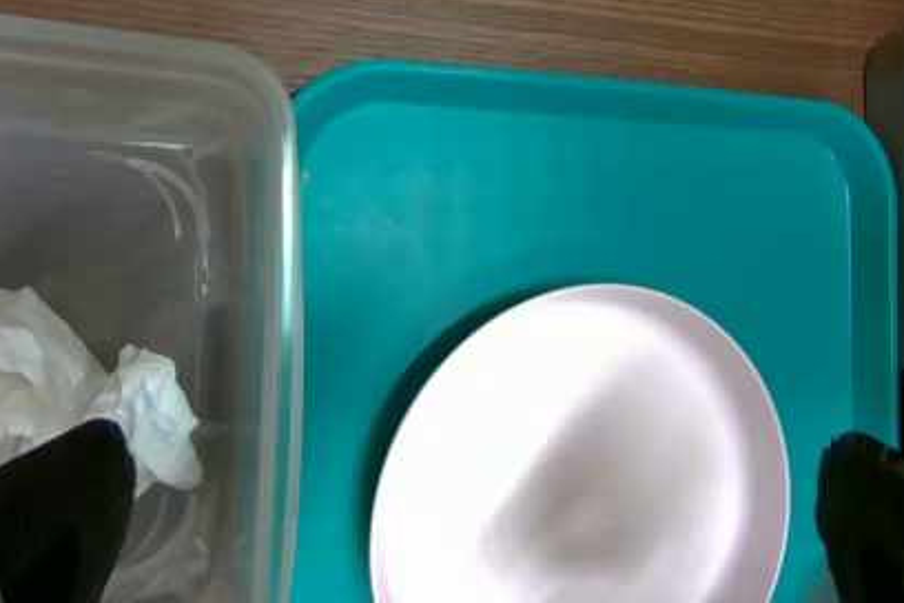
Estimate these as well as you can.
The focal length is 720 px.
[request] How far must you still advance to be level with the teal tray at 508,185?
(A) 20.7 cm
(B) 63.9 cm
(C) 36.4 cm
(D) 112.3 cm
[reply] A
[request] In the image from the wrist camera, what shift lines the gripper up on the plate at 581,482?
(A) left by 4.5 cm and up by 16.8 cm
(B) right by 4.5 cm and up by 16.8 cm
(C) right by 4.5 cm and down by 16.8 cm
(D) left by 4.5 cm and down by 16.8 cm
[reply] C
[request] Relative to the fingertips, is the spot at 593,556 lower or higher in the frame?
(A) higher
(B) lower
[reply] B
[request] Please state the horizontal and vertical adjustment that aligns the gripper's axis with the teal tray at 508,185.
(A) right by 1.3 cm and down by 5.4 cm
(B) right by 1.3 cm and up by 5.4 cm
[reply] A
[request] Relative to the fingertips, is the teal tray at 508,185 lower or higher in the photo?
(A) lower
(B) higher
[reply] B
